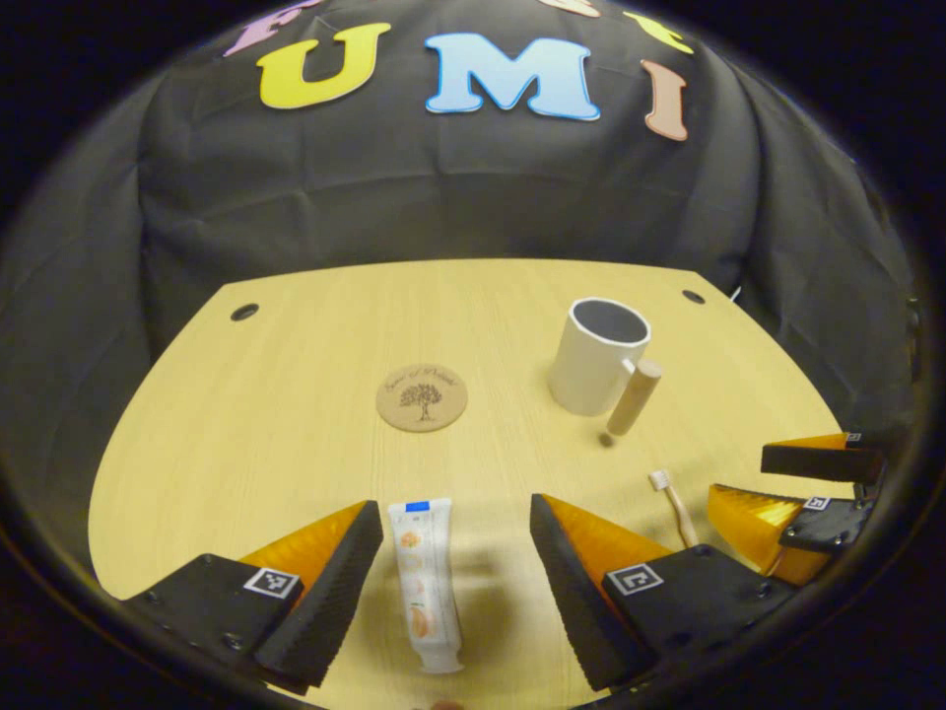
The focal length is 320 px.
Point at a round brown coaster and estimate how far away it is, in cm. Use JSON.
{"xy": [423, 395], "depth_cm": 32.8}
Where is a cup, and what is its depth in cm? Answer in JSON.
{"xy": [602, 376], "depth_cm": 27.3}
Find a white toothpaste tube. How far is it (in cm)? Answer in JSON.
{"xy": [419, 519], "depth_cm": 21.3}
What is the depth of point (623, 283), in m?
0.583
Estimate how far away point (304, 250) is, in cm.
71.8
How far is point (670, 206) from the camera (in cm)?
64.4
